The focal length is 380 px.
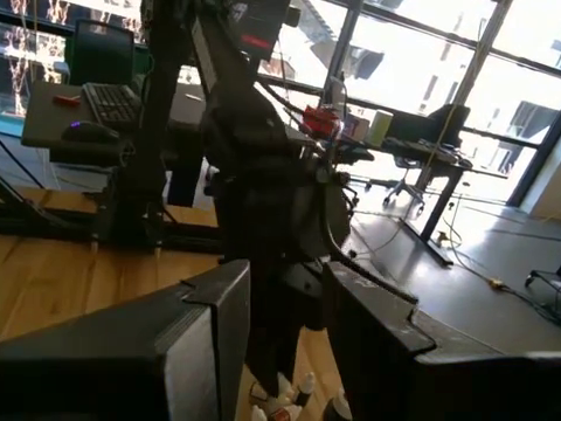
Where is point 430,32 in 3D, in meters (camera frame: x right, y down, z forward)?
(1.396, -1.666, 3.609)

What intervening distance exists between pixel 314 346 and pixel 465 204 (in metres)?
4.430

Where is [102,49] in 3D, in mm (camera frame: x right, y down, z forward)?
(-1187, -1070, 2424)

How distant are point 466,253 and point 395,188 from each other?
3.248 ft

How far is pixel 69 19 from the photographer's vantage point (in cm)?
293.9

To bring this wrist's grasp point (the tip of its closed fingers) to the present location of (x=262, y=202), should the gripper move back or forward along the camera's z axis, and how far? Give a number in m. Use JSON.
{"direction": "forward", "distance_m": 0.173}

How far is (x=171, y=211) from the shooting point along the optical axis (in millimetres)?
804

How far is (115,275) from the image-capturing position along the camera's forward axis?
581mm

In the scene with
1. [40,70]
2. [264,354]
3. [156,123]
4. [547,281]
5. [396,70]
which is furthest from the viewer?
[396,70]

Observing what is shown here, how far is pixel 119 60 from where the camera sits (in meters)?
2.465

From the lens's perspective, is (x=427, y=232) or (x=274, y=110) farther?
(x=427, y=232)

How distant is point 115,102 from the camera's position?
1.110 m

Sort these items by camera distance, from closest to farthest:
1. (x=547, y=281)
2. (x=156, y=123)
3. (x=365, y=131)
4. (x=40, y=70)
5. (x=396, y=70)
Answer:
(x=156, y=123)
(x=365, y=131)
(x=547, y=281)
(x=40, y=70)
(x=396, y=70)

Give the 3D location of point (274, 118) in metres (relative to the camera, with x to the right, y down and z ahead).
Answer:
(-0.007, -0.085, 0.350)

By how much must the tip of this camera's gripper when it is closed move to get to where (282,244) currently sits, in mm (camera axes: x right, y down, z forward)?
(-2, 7, 173)

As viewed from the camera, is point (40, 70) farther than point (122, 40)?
Yes

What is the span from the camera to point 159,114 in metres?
0.550

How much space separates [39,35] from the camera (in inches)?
116.02

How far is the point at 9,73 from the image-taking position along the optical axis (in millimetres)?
3009

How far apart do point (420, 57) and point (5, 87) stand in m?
3.758

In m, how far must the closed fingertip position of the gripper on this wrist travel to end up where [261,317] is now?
0.231

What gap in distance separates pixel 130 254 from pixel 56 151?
14.90 inches

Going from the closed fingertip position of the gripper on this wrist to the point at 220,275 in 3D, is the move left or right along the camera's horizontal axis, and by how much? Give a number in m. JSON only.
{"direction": "left", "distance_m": 0.018}

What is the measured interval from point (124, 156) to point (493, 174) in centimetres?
456.7

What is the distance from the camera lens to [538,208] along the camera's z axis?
4.565m

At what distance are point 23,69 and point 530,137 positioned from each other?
517.0 cm
